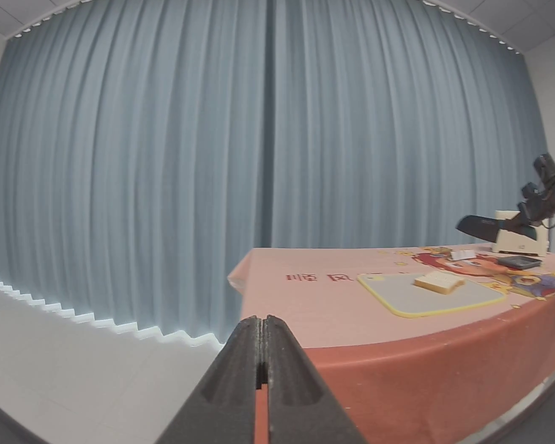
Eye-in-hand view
Give the depth of the spot at pixel (435, 228) relative to the camera. Tell me briefly.
Answer: Depth: 1.39 metres.
From the camera, how far is the spot at pixel (88, 77)? Tell me briefly.
Answer: Roughly 1.08 metres.
Please tell me the depth of the spot at pixel (449, 208) as seen from the camera. Answer in a sentence.
Answer: I'd say 1.37 metres.
Guess how far the spot at pixel (296, 159) is from the lens. Tell me briefly.
Answer: 1.27 metres or so.
Is the spot at pixel (63, 304) less than 0.5 metres away from where the picture was taken? (yes/no)
Answer: no
How far away does the spot at pixel (92, 113) sit from the point where this was shot? Answer in a sentence.
Answer: The depth is 1.10 metres.
